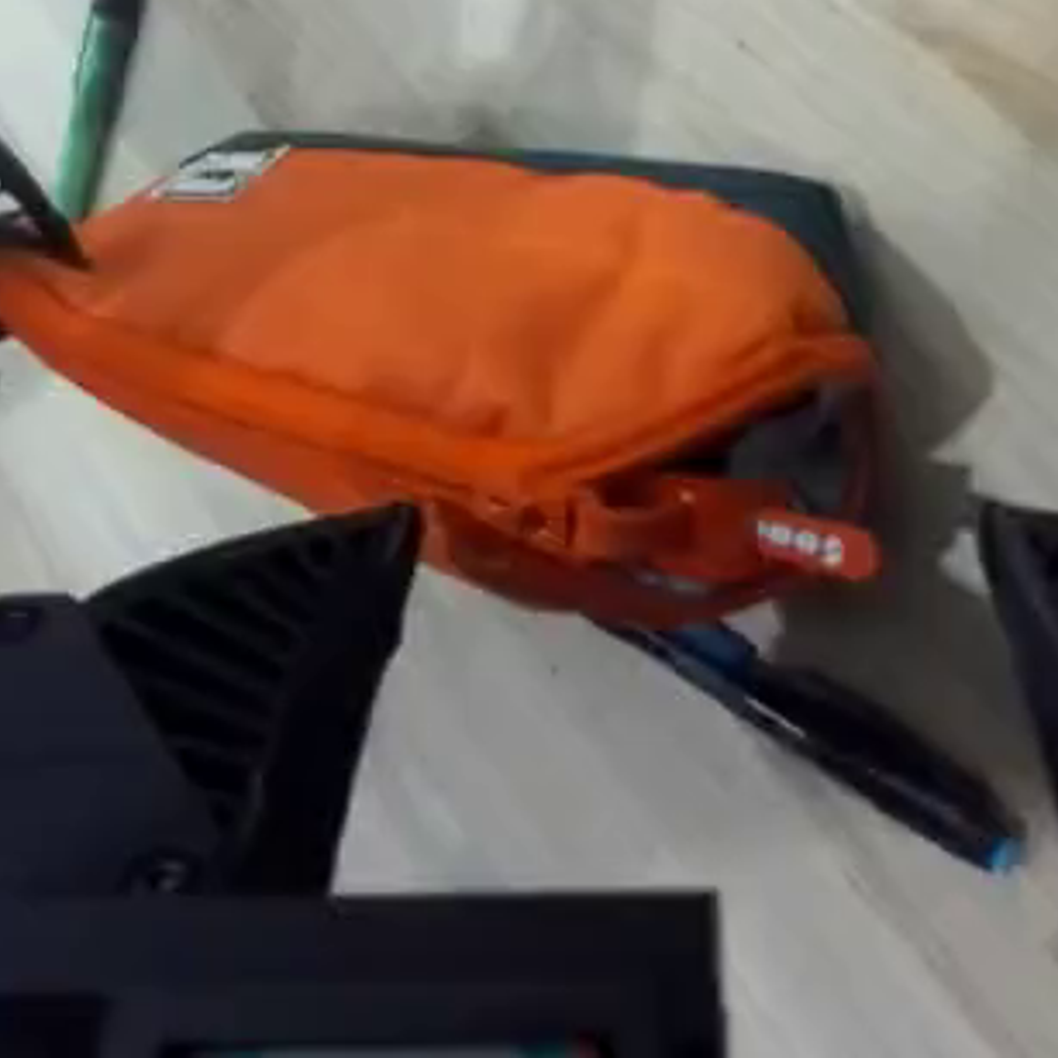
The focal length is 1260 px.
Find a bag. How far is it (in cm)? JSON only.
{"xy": [525, 339], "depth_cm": 21.5}
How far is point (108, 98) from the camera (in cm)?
42.1
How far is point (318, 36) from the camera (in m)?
0.359
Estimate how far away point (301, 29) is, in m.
0.363
